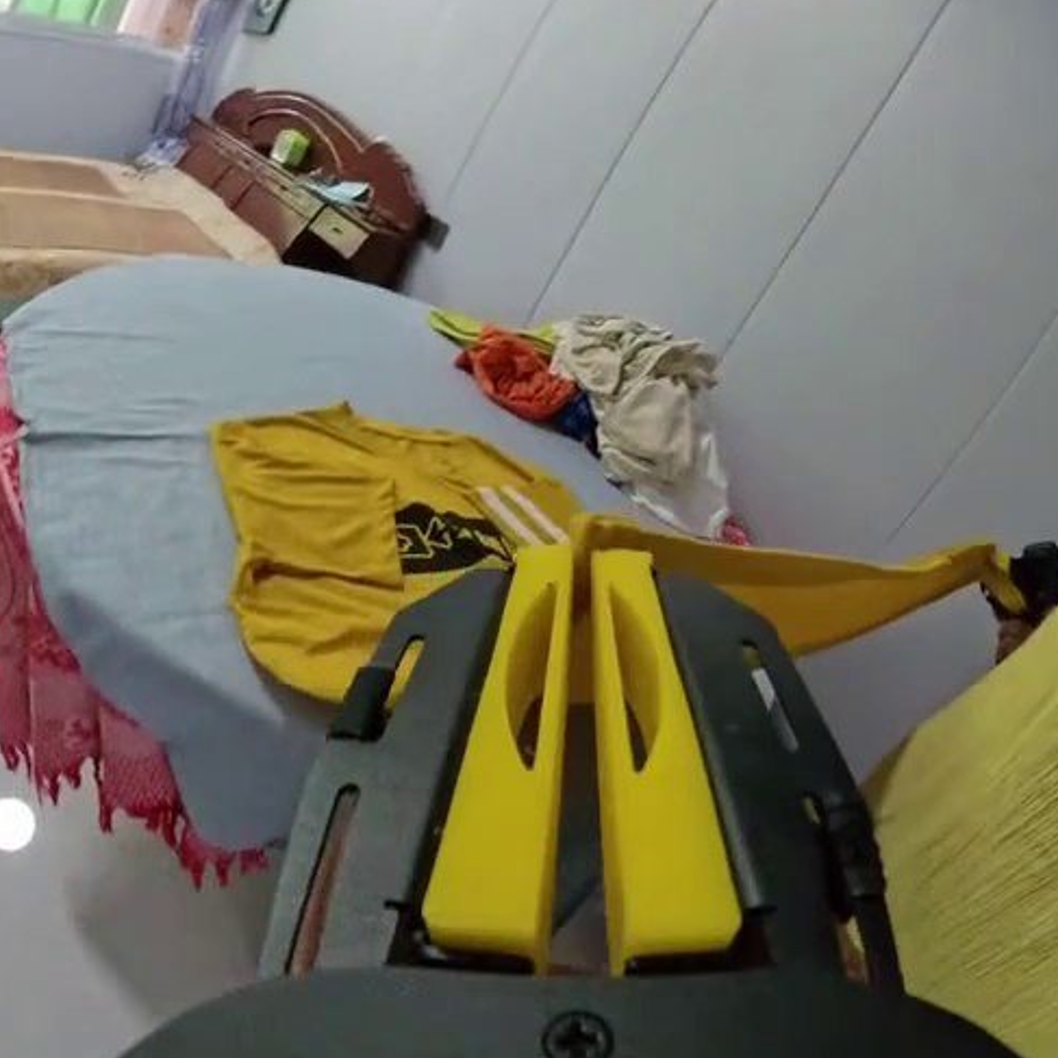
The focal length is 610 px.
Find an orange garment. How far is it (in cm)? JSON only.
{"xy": [507, 368], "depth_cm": 136.1}
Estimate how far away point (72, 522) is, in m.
0.485
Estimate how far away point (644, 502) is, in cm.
130.1
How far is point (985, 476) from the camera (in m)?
1.331
